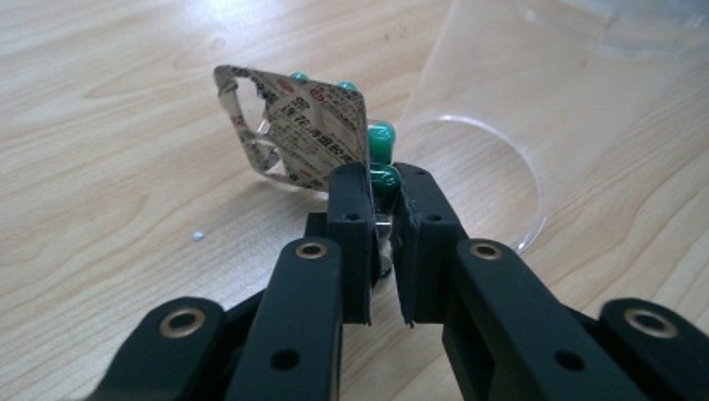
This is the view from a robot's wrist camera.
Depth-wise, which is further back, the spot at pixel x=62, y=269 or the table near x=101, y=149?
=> The table near x=101, y=149 is deeper.
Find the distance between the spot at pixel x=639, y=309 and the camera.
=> Maybe 6 cm.
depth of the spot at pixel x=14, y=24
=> About 18 cm.
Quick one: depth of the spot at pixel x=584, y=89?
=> I'd say 18 cm.
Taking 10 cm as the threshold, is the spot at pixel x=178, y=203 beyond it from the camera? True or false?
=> True
